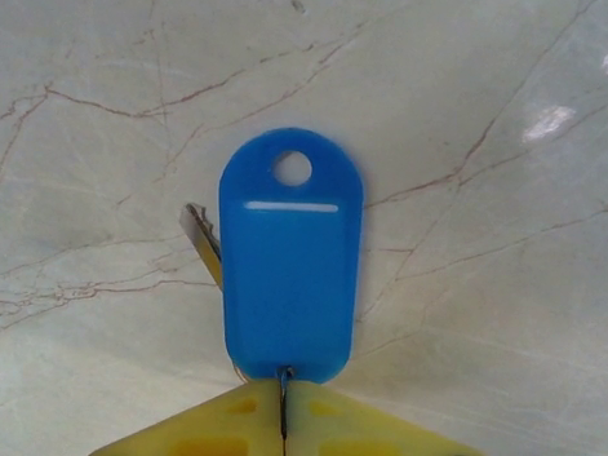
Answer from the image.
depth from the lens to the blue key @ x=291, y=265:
8 cm
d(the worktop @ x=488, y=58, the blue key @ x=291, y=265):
4 cm
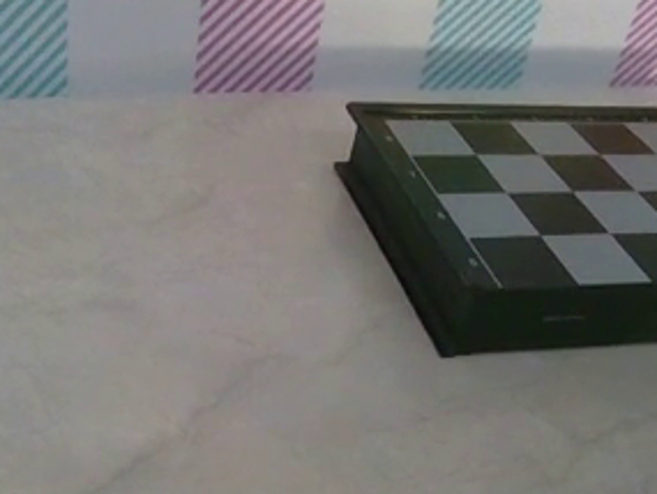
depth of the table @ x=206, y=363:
40 cm
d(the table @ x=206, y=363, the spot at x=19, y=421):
9 cm
